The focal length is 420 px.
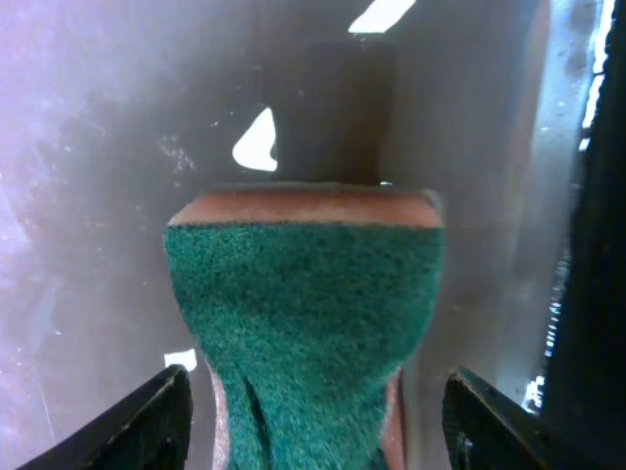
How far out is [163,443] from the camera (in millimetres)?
80

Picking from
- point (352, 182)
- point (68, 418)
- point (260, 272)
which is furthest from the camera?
point (68, 418)

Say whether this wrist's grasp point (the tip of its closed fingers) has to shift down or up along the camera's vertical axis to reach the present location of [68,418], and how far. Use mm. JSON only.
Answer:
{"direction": "down", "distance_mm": 22}

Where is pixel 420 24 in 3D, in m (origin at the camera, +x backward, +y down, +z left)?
(-0.091, -0.046, -0.023)

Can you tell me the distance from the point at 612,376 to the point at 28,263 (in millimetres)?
148

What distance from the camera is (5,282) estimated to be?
11.5 centimetres

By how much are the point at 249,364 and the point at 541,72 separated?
9.1 cm

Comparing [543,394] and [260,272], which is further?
[543,394]

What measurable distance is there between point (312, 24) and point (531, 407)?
0.12m

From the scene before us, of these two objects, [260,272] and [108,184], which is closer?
[260,272]

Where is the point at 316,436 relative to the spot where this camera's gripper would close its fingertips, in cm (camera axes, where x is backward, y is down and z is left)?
(-0.1, 1.1, 0.0)

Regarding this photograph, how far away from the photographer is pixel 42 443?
0.13 m

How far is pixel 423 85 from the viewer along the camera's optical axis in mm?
95

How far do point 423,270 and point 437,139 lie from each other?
0.04m

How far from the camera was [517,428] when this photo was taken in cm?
6.5

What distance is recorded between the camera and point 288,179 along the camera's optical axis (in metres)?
0.10

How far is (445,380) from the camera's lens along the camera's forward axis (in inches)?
4.80

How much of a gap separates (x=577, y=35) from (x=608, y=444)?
0.308 ft

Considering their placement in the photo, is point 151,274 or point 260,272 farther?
point 151,274

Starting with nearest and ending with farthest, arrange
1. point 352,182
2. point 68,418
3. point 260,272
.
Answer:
point 260,272 < point 352,182 < point 68,418

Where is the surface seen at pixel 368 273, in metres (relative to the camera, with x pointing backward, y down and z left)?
(-0.081, 0.007, -0.011)

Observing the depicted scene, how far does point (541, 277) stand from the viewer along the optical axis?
11.0 cm

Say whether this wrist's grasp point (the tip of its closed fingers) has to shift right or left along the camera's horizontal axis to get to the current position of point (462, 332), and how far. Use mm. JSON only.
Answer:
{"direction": "right", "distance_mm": 41}

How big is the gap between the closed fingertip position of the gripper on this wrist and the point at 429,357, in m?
0.04

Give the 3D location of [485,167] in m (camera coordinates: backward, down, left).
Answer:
(-0.101, -0.016, -0.042)

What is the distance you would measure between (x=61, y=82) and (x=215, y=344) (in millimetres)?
70

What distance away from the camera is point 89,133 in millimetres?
101
